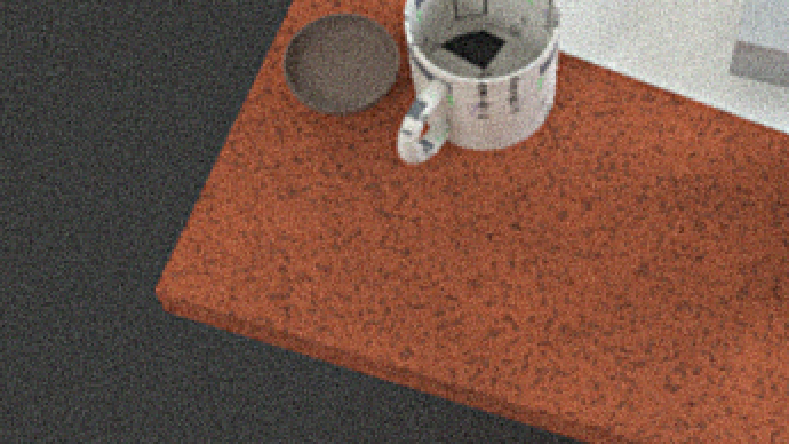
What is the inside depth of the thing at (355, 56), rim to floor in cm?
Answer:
1.2 centimetres
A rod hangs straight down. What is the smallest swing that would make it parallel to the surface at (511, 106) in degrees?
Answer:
1°
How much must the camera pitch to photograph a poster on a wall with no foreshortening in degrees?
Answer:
63°
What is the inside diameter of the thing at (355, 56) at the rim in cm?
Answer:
5.9 centimetres
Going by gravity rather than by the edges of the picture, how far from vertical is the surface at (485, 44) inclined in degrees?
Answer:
90°
